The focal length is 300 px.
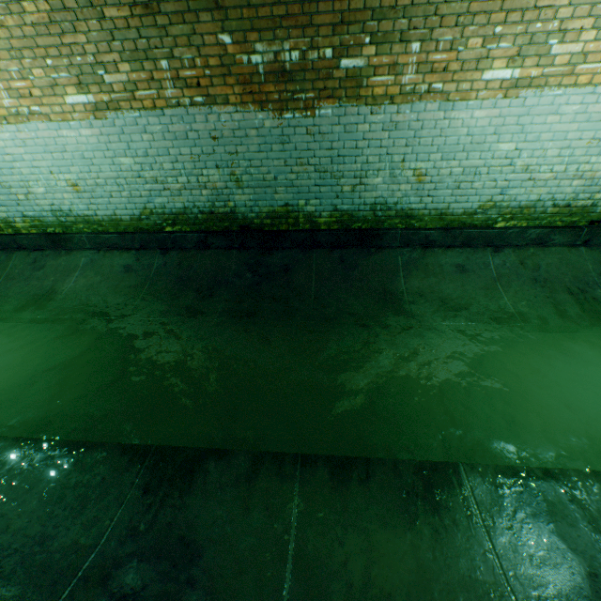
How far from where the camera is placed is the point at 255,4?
3068 millimetres

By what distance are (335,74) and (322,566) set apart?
14.7ft

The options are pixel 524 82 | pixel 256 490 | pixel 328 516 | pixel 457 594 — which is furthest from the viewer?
pixel 524 82

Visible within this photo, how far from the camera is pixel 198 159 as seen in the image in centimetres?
412

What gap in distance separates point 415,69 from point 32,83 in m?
4.61

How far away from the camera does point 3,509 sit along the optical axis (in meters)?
2.19

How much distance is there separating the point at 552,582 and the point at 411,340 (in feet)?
7.22

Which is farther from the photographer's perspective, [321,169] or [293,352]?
[321,169]

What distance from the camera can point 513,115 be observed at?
3539mm

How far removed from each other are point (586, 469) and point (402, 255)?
116 inches

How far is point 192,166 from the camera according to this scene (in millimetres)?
4191

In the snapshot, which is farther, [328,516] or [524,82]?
[524,82]

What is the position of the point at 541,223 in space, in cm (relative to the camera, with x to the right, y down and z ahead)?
(343, -109, 428)

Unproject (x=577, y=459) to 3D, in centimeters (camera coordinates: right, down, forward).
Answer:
(224, 129, 244)

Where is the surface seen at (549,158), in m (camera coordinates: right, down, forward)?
(3.13, -1.79, 3.78)

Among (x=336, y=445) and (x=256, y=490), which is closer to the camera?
(x=256, y=490)

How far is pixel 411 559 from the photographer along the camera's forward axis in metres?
1.84

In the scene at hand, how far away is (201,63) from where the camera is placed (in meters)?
3.45

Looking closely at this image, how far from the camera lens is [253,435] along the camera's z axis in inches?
108

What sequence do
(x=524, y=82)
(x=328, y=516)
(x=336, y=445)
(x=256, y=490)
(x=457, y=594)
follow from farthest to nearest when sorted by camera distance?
1. (x=524, y=82)
2. (x=336, y=445)
3. (x=256, y=490)
4. (x=328, y=516)
5. (x=457, y=594)

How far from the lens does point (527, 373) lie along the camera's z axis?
3139 mm

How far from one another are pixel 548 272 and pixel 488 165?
5.52 feet

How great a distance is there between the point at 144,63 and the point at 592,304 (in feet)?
20.1
